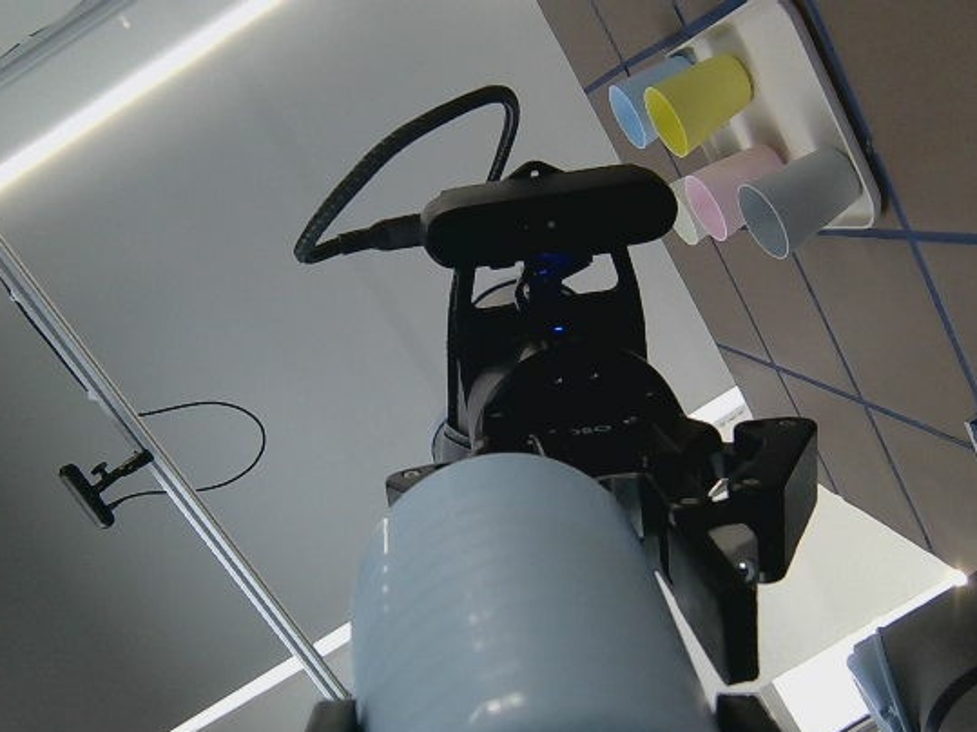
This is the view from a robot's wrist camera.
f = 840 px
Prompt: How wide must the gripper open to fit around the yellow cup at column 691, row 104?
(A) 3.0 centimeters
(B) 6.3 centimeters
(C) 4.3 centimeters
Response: (B)

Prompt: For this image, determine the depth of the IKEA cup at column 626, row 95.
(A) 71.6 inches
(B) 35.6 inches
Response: (B)

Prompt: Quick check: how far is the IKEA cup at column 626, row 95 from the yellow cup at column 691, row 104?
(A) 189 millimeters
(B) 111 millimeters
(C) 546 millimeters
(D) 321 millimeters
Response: (B)

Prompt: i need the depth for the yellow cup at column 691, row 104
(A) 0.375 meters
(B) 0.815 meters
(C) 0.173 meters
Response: (B)

